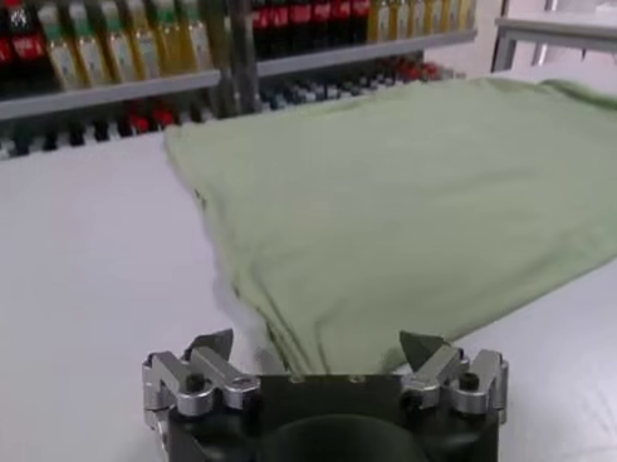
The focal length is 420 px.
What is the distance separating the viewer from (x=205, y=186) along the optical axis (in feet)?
1.401

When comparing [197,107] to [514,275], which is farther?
[197,107]

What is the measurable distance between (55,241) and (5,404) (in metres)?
0.167

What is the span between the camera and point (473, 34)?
60.90 inches

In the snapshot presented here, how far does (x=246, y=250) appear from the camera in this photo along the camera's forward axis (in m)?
0.330

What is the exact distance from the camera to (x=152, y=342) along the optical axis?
255 mm

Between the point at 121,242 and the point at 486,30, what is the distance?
232.0cm

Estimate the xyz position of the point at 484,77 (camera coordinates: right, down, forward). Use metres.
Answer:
(0.300, -0.263, 0.721)

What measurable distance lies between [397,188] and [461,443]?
284 millimetres

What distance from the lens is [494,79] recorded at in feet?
2.325

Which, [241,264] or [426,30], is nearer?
[241,264]

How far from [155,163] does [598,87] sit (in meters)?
0.688

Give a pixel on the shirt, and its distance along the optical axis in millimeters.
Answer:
(419, 202), 381 millimeters

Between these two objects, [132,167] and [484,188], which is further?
[132,167]

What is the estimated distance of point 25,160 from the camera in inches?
19.64

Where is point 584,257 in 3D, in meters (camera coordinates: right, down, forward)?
(0.199, 0.020, 0.304)

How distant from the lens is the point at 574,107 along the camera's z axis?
58.2 cm

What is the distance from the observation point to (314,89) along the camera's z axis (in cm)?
146.7
